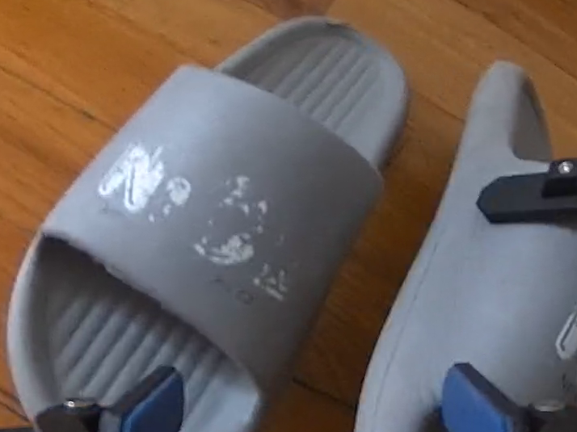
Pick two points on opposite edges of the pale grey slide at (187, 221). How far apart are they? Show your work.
Physical size ≈ 9.0 cm
Edge pixels: (94, 159), (319, 309)
Size in pixels = sqrt((319 - 94)^2 + (309 - 159)^2) = 270 px
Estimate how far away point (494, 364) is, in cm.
16.7
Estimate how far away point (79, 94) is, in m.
0.258
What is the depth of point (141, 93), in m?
0.271
